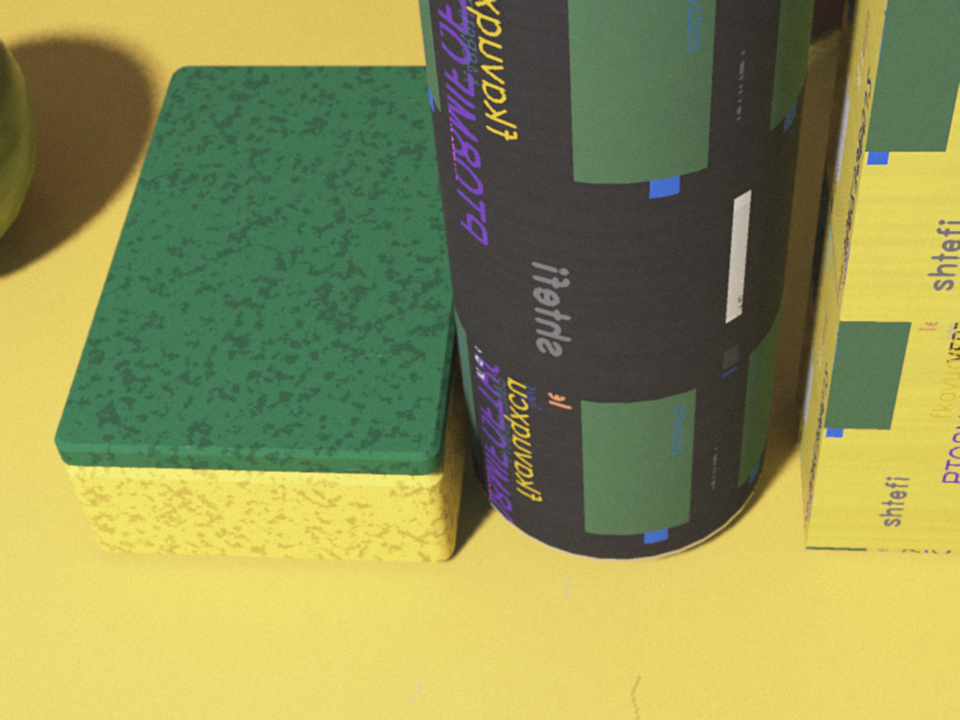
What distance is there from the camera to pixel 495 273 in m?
0.232

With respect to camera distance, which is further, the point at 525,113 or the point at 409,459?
the point at 409,459

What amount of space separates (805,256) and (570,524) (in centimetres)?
8.9

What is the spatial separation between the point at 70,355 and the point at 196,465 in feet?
0.226

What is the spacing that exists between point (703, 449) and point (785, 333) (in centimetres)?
6.3

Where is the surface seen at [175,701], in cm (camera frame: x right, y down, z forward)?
(-5.1, 5.7, 26.8)

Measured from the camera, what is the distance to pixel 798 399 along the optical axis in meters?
0.296

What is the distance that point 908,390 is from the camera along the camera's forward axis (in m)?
0.244

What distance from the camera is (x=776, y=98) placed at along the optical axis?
210 millimetres

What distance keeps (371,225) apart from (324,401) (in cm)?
4.1

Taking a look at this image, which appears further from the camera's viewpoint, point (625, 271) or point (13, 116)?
point (13, 116)

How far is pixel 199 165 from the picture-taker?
0.307m

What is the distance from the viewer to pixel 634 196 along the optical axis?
0.691 ft

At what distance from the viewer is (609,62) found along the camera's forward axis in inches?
7.64

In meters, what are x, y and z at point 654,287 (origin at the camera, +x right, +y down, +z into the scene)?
(0.024, -0.010, 0.224)

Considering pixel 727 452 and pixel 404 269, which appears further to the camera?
pixel 404 269

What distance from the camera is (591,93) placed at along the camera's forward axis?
0.649 ft
